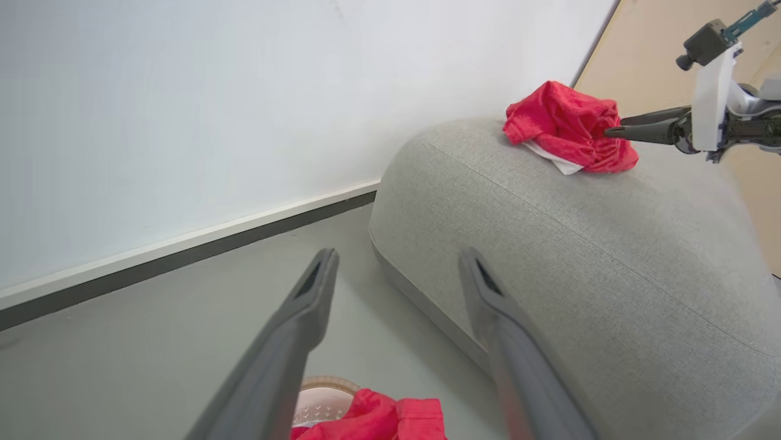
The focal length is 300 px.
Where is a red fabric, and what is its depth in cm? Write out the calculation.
Position in the image: (562, 118)
Opposite edges: (564, 158), (585, 95)
Size in the image = √((585 - 564)² + (158 - 95)²) = 66 px
Real size ≈ 9.1 cm
Depth = focal length · real size / size in the image = 300 · 9.1 / 66 = 41.4 cm
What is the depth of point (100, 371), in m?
0.40
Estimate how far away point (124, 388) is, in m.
0.39
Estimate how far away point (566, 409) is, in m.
0.06
